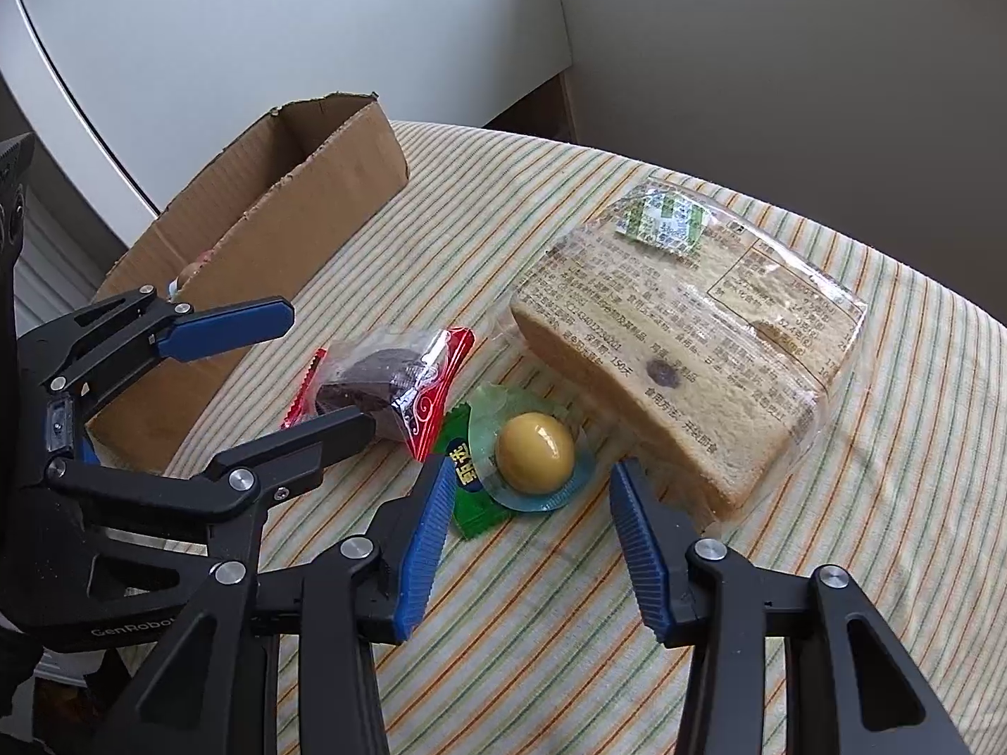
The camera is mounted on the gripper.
<question>How long would a straight line from the yellow-ball snack at [534, 452] to the striped cloth at [531, 700] be? Answer in a sentence.</question>
<answer>A string stretched from the yellow-ball snack at [534, 452] to the striped cloth at [531, 700] would measure 3.3 in.</answer>
<question>width of the yellow-ball snack at [534, 452]? Answer in a sentence.</question>
<answer>The true width of the yellow-ball snack at [534, 452] is 1.0 in.</answer>
<question>How long would a straight line from the bread pack at [684, 319] to the cardboard box at [272, 208] be? Answer in a sentence.</question>
<answer>distance from the bread pack at [684, 319] to the cardboard box at [272, 208] is roughly 7.7 in</answer>
<question>Please identify which of the cardboard box at [272, 208] and the yellow-ball snack at [534, 452] is nearest the camera. Answer in a sentence.</question>
<answer>Measured from the camera, the closer of the cardboard box at [272, 208] and the yellow-ball snack at [534, 452] is the yellow-ball snack.</answer>
